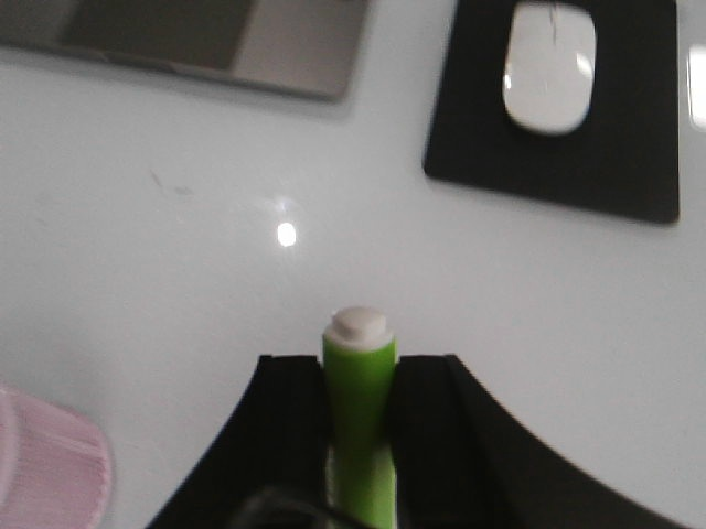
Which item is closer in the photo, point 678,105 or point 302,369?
point 302,369

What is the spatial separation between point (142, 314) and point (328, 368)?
0.782ft

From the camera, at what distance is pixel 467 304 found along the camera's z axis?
0.318 meters

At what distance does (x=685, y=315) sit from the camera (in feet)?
1.031

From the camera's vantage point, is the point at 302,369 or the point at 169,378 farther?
the point at 169,378

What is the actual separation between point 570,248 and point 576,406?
0.094 metres

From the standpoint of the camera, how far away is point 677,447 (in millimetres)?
284

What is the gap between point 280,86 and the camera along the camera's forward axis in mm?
380

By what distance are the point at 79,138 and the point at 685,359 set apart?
0.396 m

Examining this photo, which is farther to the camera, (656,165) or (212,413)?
(656,165)

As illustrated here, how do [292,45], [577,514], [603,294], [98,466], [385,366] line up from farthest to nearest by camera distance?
[292,45] → [603,294] → [98,466] → [385,366] → [577,514]

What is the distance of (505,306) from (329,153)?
0.492 ft

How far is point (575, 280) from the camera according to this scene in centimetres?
32.4

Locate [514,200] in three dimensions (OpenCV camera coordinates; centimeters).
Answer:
(10.5, -3.3, 34.8)

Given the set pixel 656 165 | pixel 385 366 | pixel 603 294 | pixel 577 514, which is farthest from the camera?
pixel 656 165

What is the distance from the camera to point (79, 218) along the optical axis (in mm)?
343

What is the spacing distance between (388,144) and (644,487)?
0.244 m

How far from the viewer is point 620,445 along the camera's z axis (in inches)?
11.19

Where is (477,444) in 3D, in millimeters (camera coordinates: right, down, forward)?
(20, 30, 85)

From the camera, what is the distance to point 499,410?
0.305ft

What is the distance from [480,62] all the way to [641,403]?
24.6cm

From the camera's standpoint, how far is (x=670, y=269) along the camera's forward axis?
0.327m

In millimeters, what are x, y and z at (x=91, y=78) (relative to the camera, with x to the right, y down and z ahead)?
(-183, -123, 388)
